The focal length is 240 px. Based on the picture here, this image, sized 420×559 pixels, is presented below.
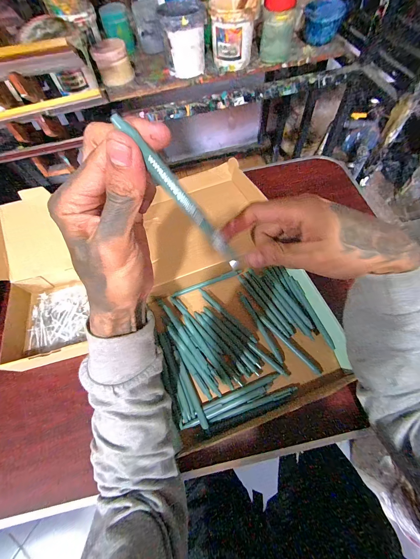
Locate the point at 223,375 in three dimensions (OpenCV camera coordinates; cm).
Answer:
(2.3, 15.9, 39.8)

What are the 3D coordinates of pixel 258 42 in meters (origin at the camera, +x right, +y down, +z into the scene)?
(0.139, -0.681, 0.689)

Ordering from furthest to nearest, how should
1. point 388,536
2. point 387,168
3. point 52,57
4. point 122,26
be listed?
1. point 387,168
2. point 122,26
3. point 52,57
4. point 388,536

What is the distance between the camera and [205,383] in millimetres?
393

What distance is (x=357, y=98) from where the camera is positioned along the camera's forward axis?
100.9cm

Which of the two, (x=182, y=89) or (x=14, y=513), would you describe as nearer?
(x=14, y=513)

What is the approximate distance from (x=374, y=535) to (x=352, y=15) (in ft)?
4.058

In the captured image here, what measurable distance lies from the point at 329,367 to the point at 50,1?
1.010 meters

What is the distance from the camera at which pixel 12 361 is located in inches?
15.64

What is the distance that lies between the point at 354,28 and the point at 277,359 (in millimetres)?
924

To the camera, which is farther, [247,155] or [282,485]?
[247,155]

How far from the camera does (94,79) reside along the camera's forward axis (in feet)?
2.143

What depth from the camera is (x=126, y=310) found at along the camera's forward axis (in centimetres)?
18.5

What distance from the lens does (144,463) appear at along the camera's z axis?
265 mm

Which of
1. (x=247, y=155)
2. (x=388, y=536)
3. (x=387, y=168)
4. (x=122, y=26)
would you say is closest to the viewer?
(x=388, y=536)

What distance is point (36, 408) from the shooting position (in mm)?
514

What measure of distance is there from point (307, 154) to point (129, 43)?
853 mm

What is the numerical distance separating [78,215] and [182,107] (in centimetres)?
65.7

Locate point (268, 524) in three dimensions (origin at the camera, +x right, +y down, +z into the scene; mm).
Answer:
(119, 502, 491)

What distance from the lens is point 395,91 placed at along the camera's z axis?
60.6 cm

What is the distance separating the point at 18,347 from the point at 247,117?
1.557 m

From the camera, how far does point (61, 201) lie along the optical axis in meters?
0.153

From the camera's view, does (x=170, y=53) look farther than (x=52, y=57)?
Yes
